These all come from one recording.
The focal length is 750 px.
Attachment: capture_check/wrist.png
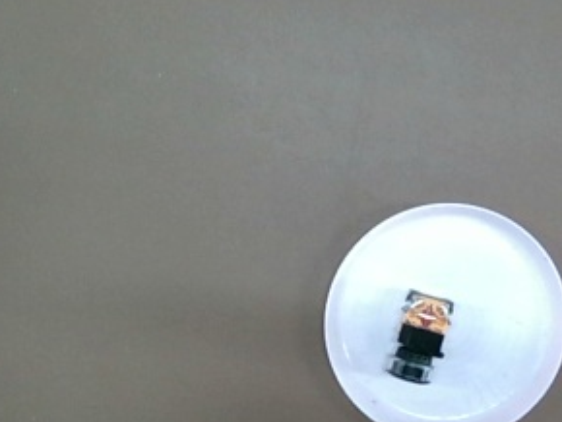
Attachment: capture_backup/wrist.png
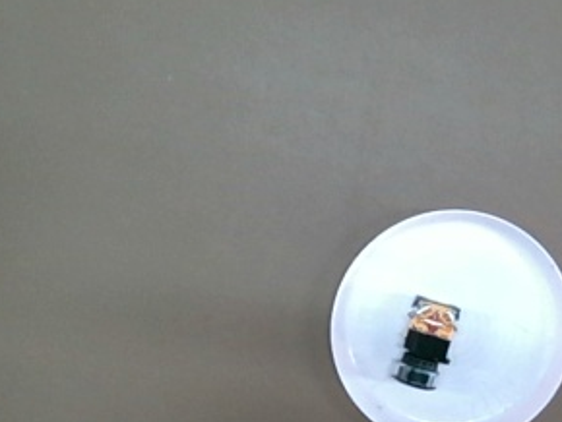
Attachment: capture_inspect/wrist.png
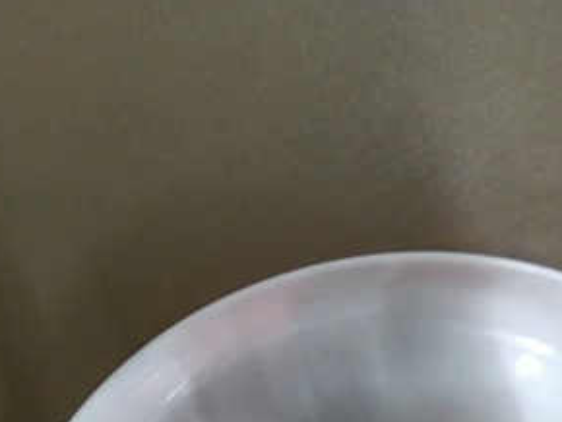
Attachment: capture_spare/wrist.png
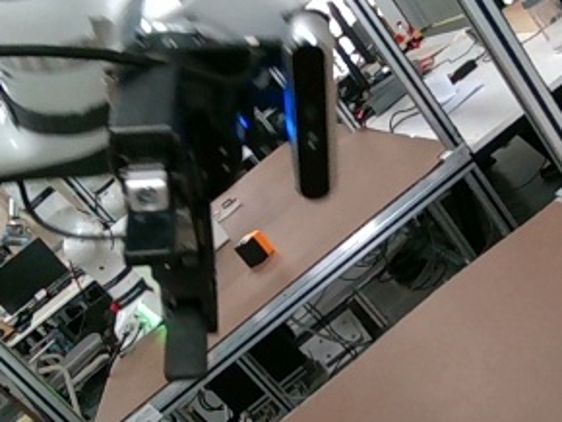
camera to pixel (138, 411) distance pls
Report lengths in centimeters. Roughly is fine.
208 cm
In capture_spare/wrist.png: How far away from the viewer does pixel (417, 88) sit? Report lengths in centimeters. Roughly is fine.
183 cm
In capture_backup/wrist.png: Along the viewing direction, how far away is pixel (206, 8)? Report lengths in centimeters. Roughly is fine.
59 cm
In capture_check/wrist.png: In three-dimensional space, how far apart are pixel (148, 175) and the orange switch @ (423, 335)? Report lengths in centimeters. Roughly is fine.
24 cm
